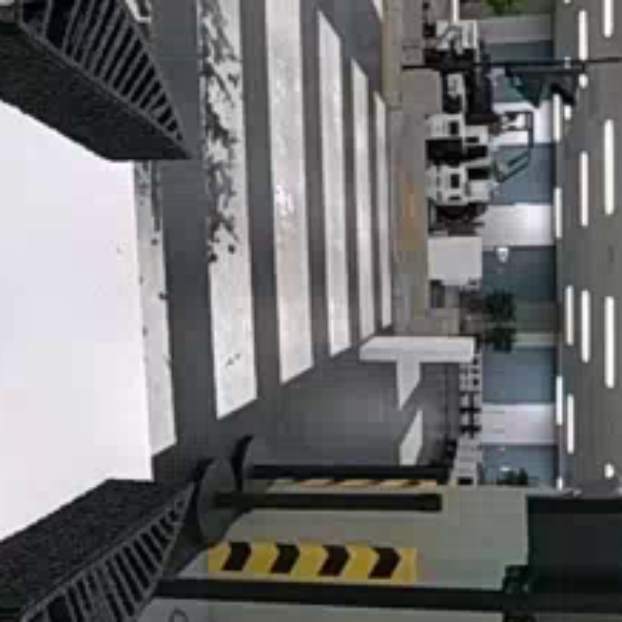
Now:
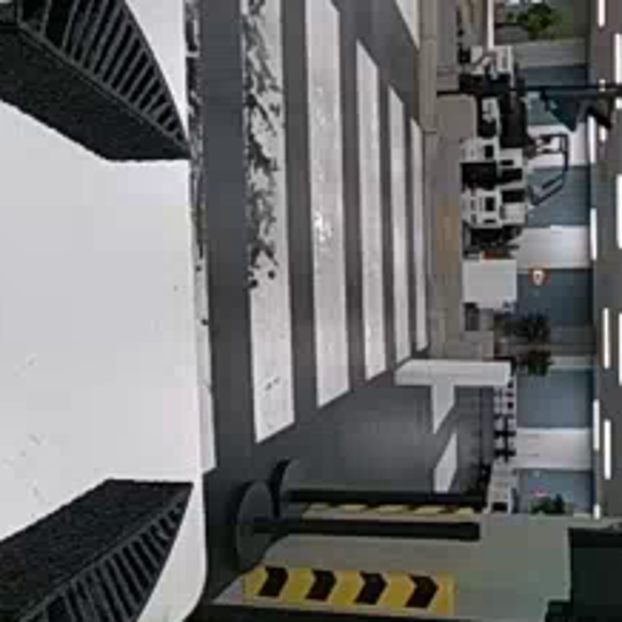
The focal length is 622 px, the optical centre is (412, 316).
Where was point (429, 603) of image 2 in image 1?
[392, 572]
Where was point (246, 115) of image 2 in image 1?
[203, 84]
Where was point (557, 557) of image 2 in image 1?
[515, 524]
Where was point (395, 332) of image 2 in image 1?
[359, 309]
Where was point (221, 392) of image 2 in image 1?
[180, 369]
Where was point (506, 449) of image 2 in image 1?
[472, 425]
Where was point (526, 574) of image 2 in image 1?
[485, 542]
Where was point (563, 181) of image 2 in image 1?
[528, 158]
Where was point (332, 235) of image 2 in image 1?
[294, 210]
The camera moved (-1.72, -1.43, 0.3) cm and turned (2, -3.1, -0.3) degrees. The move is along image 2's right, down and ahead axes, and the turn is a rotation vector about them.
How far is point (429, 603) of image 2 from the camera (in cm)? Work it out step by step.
Same point in image 1: (392, 572)
Lens distortion: small
With the camera's turn undone = (392, 572) rotated by (-2, 3.1, 0.3) degrees = (424, 598)
Shift in x = 424 - 429 = -5 px, too small to triangulate
Depth by eye ≈ 220.2 cm
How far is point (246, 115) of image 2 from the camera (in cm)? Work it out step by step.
Same point in image 1: (203, 84)
Lens distortion: small
With the camera's turn undone = (203, 84) rotated by (-2, 3.1, 0.3) degrees = (243, 111)
Shift in y = 111 - 115 = -4 px, too small to triangulate
Depth by eye ≈ 243.4 cm
